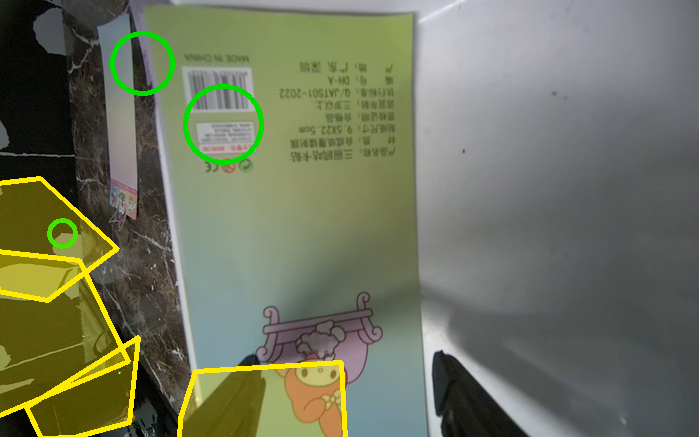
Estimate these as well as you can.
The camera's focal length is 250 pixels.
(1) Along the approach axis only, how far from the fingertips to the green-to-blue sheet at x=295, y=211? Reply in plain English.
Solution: Looks like 2.3 cm.
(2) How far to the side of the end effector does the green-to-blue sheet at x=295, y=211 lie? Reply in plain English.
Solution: 2.0 cm left, approximately.
